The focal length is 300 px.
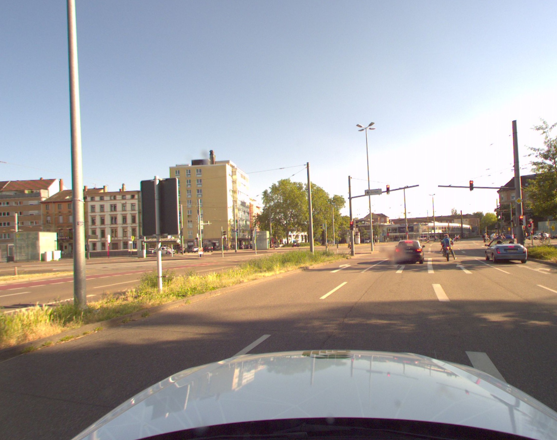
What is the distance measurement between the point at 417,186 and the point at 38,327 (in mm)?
25486

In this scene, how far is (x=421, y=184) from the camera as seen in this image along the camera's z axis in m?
26.8

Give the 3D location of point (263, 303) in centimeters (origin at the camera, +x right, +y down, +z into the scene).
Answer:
(-31, 198, 711)

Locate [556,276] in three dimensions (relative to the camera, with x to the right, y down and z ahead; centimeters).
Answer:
(1000, 199, 919)

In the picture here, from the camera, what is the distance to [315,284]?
9.76 m

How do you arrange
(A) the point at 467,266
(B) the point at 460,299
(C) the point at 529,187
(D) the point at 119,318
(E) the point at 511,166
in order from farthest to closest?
(E) the point at 511,166 → (C) the point at 529,187 → (A) the point at 467,266 → (B) the point at 460,299 → (D) the point at 119,318

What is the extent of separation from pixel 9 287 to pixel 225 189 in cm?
6938

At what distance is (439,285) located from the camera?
851cm

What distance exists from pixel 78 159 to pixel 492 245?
20159mm

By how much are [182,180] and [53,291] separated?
7549 cm

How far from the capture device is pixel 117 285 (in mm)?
12888

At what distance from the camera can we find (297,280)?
10923 millimetres

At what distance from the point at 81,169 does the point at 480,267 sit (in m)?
15.4

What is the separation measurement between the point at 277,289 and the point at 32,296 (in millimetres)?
8037

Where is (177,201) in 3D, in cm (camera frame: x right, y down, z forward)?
(-280, -51, 903)

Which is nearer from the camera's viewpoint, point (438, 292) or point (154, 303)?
point (154, 303)

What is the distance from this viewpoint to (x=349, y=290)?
838 centimetres

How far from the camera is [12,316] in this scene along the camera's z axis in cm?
516

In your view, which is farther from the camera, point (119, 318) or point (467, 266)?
point (467, 266)

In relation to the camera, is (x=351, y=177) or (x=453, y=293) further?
(x=351, y=177)

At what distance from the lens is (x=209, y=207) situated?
8303cm

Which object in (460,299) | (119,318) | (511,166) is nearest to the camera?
(119,318)

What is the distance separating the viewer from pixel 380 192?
25.6m
